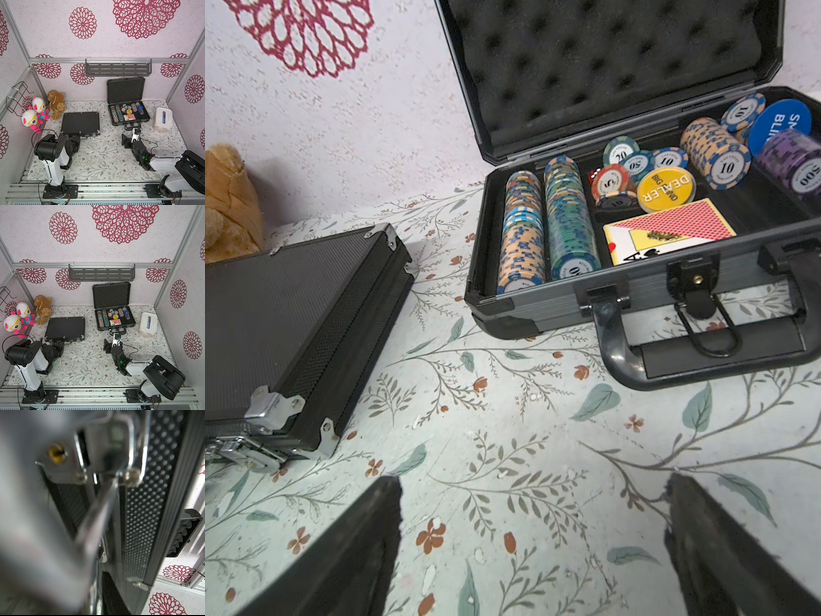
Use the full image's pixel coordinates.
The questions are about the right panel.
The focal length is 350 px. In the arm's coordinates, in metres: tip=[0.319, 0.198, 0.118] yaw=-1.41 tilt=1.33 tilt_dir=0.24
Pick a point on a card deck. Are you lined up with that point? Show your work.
Card deck: at (668, 230)
Going straight down, the gripper lands at: (605, 591)
Gap right in the image ≈ 0.088 m
Gap up in the image ≈ 0.210 m
Image right, in the arm's axes = (cos(yaw), sin(yaw)) = (cos(-1.41), sin(-1.41)) = (0.160, -0.987)
Image up, in the arm's axes = (-sin(yaw), cos(yaw)) = (0.987, 0.160)
Move = gap right × image right + gap up × image up = 0.088 × (0.160, -0.987) + 0.210 × (0.987, 0.160) = (0.221, -0.053) m
Target = tip + move = (0.319, 0.198) + (0.221, -0.053) = (0.540, 0.145) m
Distance to move = √(0.221² + (-0.053)²) = 0.227 m
Lined up (within 0.02 m)? 0.227 ≥ 0.02, so no
